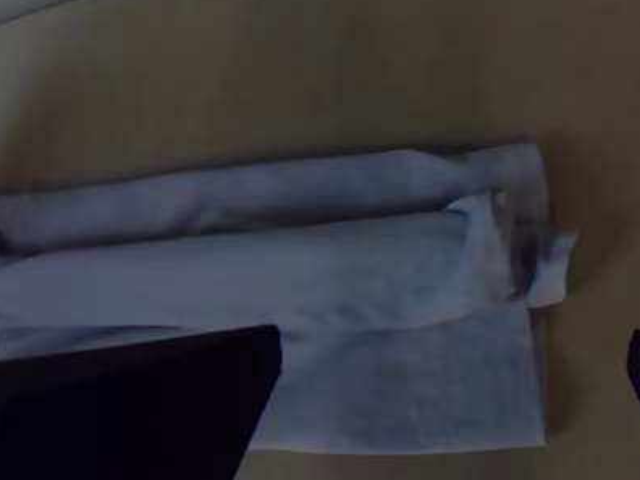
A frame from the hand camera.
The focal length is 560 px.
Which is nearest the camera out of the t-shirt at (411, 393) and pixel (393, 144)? t-shirt at (411, 393)
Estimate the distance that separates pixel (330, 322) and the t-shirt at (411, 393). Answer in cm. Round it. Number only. 6
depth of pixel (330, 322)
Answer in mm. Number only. 329
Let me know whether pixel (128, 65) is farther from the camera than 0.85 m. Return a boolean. False
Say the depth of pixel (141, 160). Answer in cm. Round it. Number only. 41
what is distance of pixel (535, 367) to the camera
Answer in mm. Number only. 288
